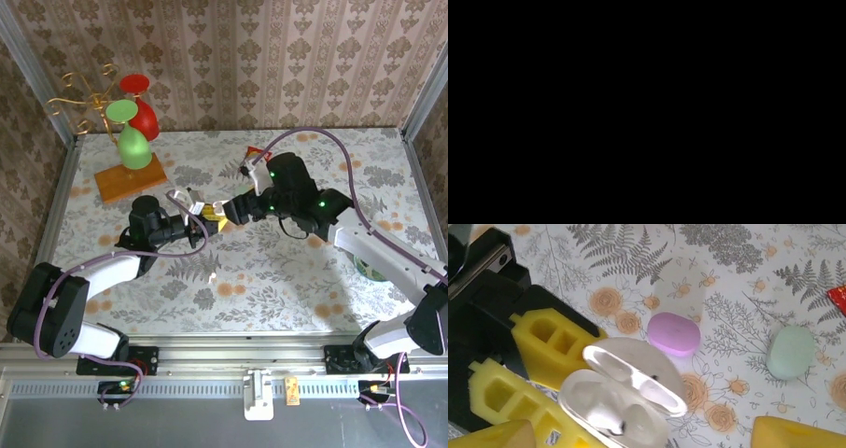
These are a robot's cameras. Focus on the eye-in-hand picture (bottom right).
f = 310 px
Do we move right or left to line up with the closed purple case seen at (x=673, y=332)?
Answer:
Right
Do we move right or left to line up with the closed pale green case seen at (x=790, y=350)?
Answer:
Right
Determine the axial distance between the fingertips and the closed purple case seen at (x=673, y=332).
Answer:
23.0 cm
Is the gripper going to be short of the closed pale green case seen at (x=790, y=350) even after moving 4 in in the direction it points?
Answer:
Yes
